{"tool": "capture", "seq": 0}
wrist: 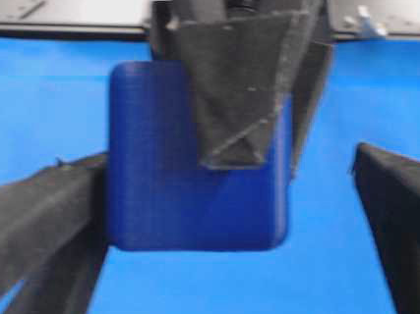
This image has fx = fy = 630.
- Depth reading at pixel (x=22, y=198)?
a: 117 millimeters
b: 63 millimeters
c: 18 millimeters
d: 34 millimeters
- a
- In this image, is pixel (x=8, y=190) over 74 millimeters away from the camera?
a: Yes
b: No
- a
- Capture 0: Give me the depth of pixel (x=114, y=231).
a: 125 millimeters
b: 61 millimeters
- a
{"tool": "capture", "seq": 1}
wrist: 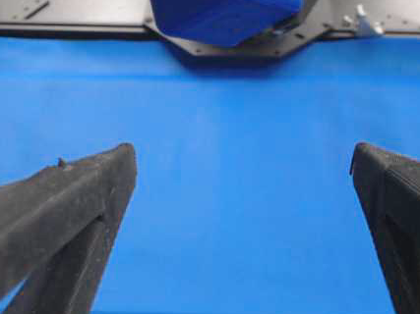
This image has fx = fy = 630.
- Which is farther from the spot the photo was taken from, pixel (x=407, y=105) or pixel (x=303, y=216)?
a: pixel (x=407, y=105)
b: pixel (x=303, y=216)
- a
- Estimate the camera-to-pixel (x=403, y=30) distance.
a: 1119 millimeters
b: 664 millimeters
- b
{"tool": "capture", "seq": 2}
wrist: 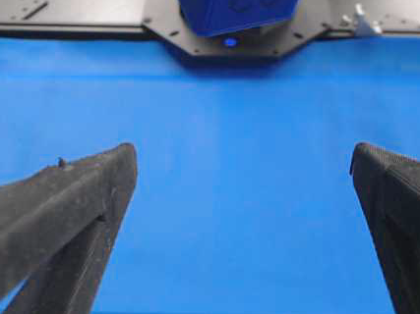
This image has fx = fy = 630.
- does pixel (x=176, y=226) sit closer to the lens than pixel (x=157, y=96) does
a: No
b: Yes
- b
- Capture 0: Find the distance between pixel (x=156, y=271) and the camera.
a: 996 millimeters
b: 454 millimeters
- b
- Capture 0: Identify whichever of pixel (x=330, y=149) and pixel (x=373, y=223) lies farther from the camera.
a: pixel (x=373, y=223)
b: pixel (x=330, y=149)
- b
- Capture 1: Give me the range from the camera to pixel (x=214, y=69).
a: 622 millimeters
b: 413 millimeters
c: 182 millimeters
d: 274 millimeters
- a
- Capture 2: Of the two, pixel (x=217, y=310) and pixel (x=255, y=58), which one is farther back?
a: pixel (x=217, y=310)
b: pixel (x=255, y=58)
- b
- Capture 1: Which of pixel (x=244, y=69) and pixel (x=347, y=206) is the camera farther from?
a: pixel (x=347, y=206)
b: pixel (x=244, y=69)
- b
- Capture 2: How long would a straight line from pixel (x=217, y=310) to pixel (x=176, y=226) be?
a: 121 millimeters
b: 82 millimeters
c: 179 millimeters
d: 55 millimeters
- b
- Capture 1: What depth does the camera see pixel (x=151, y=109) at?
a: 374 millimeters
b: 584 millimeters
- b
